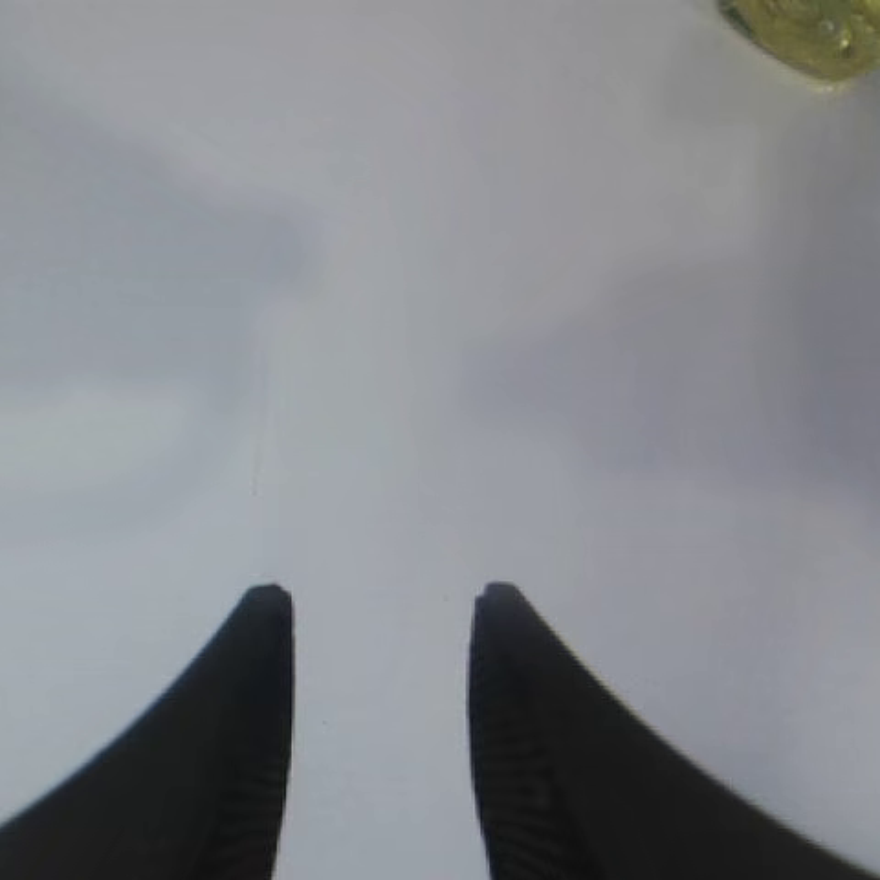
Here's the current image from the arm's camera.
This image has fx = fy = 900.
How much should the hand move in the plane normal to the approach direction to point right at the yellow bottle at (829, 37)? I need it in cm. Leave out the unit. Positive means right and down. (13.5, -7.9)
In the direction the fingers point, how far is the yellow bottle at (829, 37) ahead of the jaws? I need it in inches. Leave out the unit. 7.7
